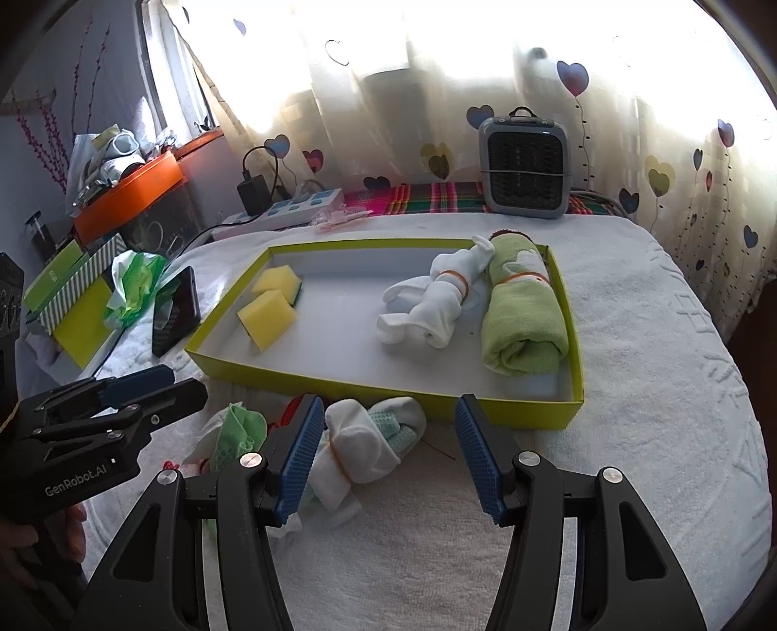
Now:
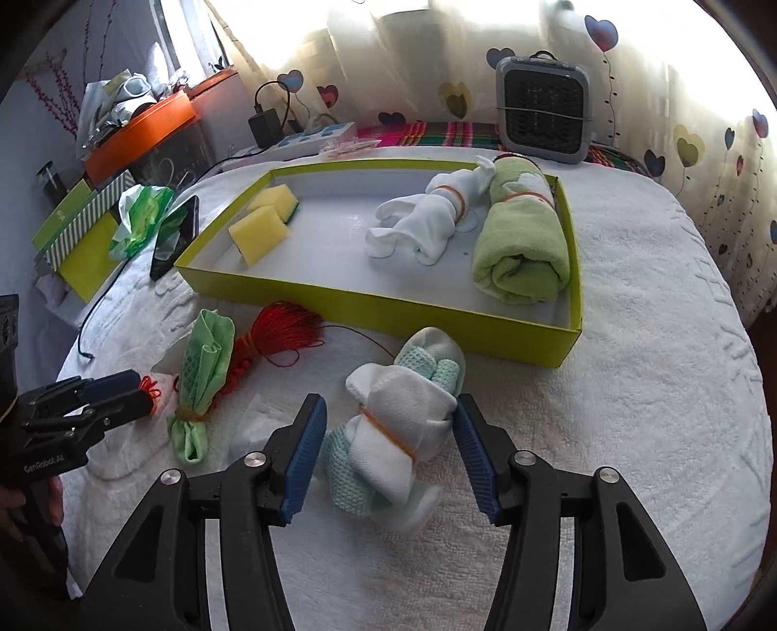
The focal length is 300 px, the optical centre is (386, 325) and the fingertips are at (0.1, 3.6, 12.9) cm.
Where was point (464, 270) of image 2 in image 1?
[473, 351]
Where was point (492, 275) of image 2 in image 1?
[501, 357]
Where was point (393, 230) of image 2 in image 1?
[407, 321]
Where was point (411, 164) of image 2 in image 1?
[409, 242]
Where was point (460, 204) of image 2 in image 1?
[464, 287]
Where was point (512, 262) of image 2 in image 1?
[518, 345]
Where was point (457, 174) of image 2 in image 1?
[458, 255]
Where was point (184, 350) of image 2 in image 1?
[216, 443]
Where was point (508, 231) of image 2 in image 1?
[515, 317]
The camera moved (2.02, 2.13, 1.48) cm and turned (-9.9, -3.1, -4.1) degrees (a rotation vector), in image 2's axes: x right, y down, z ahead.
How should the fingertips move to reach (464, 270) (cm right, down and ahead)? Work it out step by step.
Match in image 1: (473, 351)
Lens distortion: too large to triangulate
Depth ≈ 17.6 cm
Right of the camera ≈ 4.8 cm
Down from the camera ≈ -3.4 cm
From the fingertips = (right, down, depth) − fingertips = (4.8, -3.4, 17.6) − (0.1, 3.6, 12.9) = (4.7, -7.0, 4.7) cm
Between the fingers? no
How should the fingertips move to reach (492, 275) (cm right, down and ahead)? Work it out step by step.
Match in image 1: (501, 357)
Lens distortion: too large to triangulate
Depth ≈ 14.6 cm
Right of the camera ≈ 5.5 cm
Down from the camera ≈ -2.6 cm
From the fingertips = (right, down, depth) − fingertips = (5.5, -2.6, 14.6) − (0.1, 3.6, 12.9) = (5.4, -6.2, 1.7) cm
Between the fingers? no
